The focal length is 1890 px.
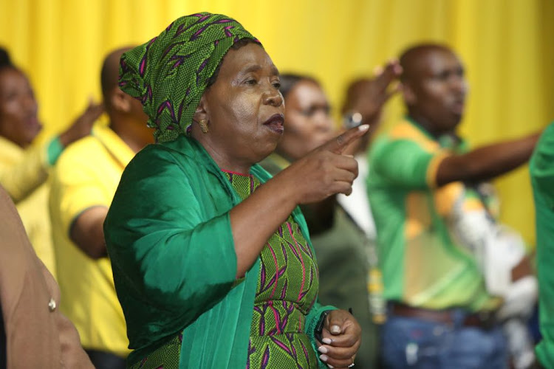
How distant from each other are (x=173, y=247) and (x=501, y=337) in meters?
4.72

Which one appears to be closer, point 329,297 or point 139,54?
point 139,54

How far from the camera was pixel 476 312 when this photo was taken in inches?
309

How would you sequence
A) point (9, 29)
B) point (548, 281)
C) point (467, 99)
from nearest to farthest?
point (548, 281) → point (9, 29) → point (467, 99)

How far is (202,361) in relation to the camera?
3.55 m

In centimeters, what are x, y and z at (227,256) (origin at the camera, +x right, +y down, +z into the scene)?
(-9, 13, 340)

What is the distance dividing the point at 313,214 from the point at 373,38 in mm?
6002

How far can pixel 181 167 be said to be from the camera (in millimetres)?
3673

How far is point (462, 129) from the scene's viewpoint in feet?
42.1

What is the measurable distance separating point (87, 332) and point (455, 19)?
7387mm

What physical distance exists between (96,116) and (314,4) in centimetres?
621

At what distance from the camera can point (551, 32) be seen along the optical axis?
1322cm

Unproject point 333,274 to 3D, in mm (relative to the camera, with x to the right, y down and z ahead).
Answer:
(207, 331, 6907)

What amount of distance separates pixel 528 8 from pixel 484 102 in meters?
0.74

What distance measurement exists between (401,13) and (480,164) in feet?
19.2

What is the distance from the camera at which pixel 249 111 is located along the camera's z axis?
389 centimetres

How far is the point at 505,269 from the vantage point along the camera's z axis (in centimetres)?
781

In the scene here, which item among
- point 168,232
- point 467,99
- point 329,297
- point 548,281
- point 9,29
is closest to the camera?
point 168,232

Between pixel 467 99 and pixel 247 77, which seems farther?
pixel 467 99

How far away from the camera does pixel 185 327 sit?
3624 millimetres

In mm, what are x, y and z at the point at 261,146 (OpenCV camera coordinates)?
(-33, -79, 3916)

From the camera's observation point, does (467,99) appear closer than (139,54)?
No

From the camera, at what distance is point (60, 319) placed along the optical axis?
3.54 metres
